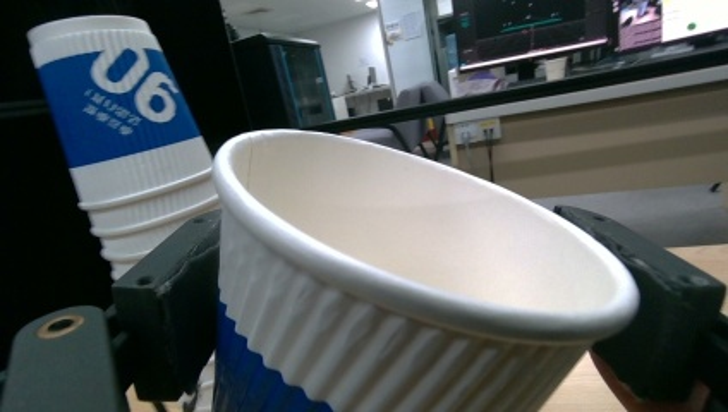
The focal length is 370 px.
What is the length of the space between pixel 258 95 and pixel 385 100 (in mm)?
3734

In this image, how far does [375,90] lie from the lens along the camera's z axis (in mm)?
4927

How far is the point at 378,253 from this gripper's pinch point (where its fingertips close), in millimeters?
7

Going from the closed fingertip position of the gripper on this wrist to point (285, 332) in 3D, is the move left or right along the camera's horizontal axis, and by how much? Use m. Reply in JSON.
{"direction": "left", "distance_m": 0.020}

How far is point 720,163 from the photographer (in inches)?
49.56

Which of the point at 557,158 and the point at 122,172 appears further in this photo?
the point at 557,158

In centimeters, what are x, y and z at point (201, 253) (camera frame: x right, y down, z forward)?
(-3.2, 0.9, 7.5)

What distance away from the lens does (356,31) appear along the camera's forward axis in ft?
15.617

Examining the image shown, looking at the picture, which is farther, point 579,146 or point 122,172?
point 579,146

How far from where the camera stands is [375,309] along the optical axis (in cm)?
4.5

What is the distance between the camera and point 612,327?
0.052 meters

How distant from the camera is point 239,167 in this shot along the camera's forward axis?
0.075 m

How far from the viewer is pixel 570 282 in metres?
0.076

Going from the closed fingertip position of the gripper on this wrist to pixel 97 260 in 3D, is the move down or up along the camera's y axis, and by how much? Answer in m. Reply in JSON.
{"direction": "down", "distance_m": 0.161}

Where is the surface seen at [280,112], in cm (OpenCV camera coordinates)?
(-31.3, -36.4, 143.7)

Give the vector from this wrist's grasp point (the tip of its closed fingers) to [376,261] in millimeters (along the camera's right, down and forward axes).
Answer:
(-5, 9, 2)

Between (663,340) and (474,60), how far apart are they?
5.896 ft

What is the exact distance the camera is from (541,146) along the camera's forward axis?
1396mm

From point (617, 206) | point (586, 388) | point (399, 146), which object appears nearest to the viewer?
point (586, 388)

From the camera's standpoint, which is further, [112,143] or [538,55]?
[538,55]

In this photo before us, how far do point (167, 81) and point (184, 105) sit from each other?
1.6 centimetres

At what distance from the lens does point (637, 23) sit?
1.454m

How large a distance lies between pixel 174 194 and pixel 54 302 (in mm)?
1166

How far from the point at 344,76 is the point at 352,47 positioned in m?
0.385

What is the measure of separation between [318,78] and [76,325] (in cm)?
196.3

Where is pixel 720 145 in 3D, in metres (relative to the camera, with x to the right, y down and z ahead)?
(1.194, -0.206, 1.235)

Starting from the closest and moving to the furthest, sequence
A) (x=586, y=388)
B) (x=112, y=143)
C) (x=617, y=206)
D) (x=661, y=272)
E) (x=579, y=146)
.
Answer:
(x=661, y=272), (x=112, y=143), (x=586, y=388), (x=579, y=146), (x=617, y=206)
